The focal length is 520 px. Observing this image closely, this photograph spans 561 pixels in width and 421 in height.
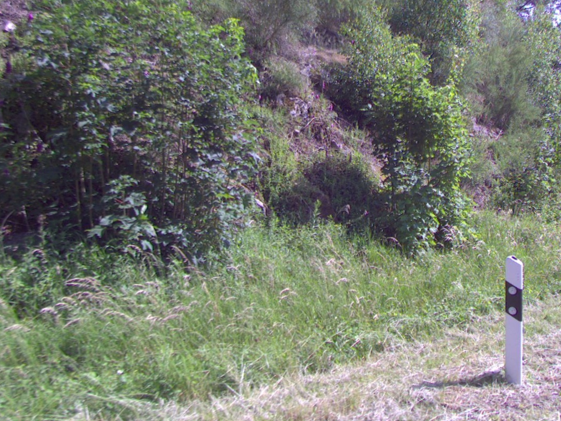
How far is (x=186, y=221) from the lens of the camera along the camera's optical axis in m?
6.71

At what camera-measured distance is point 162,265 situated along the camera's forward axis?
576 centimetres

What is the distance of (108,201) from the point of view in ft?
18.0

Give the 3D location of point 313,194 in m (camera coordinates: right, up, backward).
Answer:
(0.58, 0.27, -8.82)

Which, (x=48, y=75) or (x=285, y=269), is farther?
(x=285, y=269)

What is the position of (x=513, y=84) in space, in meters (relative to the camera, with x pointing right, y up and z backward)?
(6.91, 3.60, -15.18)

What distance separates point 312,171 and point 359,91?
3505 millimetres

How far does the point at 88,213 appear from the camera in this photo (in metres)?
5.80

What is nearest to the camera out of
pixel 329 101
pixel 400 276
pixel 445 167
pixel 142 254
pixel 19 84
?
pixel 142 254

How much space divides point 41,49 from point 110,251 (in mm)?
2002

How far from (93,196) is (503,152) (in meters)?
10.4

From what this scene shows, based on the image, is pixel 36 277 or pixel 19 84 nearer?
pixel 36 277

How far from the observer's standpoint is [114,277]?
5235 millimetres

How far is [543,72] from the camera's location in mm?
17563

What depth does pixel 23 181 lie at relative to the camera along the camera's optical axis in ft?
17.3

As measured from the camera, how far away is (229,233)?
278 inches

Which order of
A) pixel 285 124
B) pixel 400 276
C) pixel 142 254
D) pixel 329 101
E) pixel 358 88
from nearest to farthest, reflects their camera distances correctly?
pixel 142 254
pixel 400 276
pixel 285 124
pixel 329 101
pixel 358 88

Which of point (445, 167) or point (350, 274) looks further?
point (445, 167)

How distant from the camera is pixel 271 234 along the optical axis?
709 cm

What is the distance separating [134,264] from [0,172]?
1636 millimetres

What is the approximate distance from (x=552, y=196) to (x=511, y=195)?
111 cm

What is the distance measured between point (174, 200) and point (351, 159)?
15.3 ft

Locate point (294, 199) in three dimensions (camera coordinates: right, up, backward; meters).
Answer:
(0.24, 0.17, -8.61)
